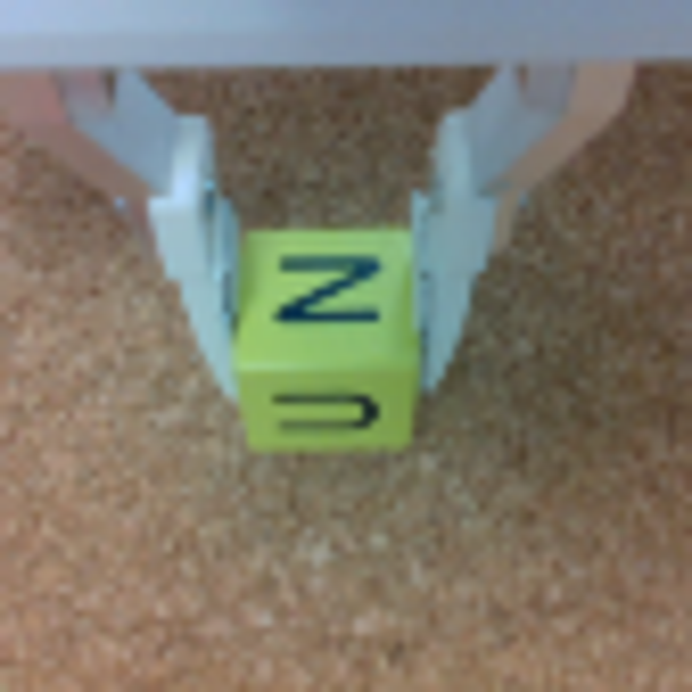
Locate a yellow block and estimate the distance from the camera (centimetres). Answer null if you can't see it.
(x=325, y=358), 16.9 cm
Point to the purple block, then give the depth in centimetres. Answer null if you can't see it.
null
